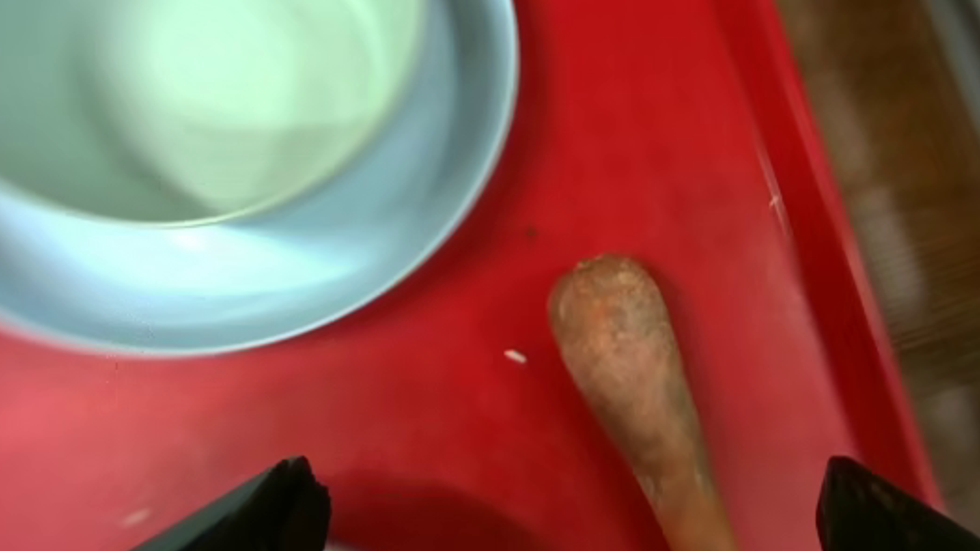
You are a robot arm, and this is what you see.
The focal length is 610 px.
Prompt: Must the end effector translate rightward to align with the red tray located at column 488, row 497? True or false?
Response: false

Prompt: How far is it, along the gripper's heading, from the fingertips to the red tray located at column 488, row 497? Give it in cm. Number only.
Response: 7.0

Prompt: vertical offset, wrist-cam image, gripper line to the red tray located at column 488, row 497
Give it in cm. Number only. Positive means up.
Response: -7.5

